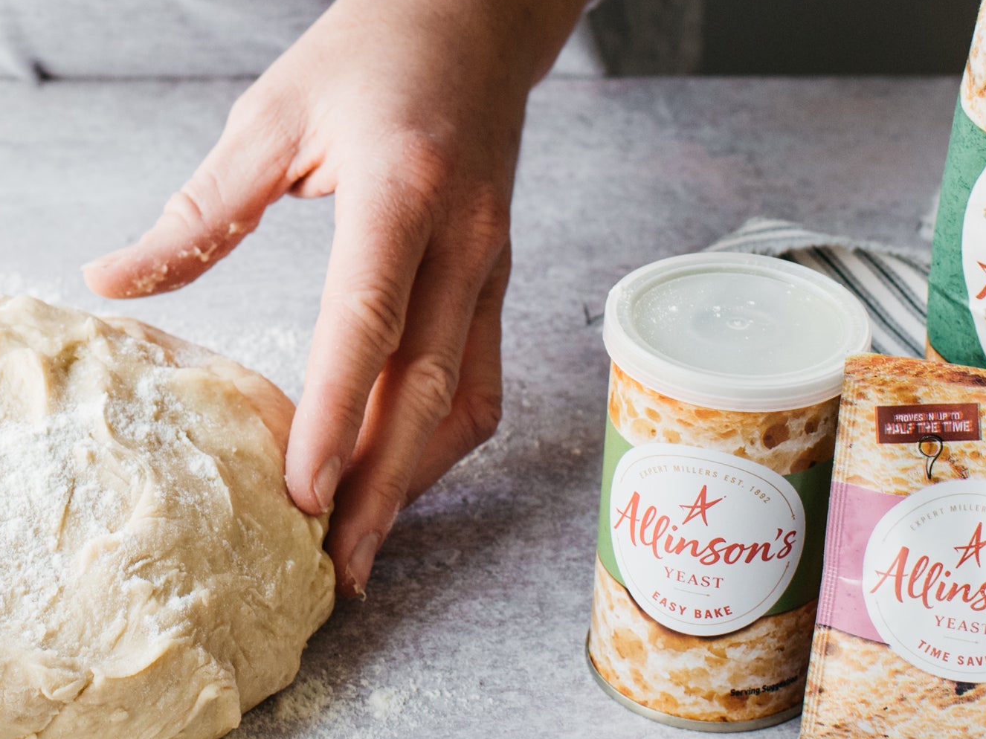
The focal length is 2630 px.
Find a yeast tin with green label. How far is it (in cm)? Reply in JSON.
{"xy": [714, 483], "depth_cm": 56.3}
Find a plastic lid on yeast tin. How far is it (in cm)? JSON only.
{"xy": [735, 329], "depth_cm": 57.1}
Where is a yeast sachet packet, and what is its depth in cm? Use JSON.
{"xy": [969, 572], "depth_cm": 55.8}
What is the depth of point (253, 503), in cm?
62.8
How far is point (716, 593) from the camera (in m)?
0.58
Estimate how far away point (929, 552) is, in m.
0.56
